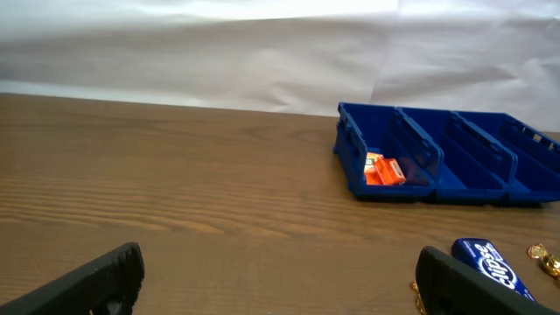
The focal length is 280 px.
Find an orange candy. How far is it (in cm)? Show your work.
Location: (383, 171)
Edge pixels: (364, 168), (400, 168)
Apparent size = 400 - 364 = 36 px
True size ≈ 5.0 cm
Depth = focal length · true size / apparent size = 280 · 5.0 / 36 = 38.9 cm
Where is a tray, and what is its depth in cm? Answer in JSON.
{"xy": [351, 150], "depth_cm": 40.5}
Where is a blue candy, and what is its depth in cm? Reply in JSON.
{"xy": [490, 268], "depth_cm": 27.1}
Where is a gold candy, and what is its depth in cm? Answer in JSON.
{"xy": [545, 257], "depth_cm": 31.2}
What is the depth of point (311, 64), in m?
0.562
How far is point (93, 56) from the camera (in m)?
0.573
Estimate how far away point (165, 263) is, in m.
0.284
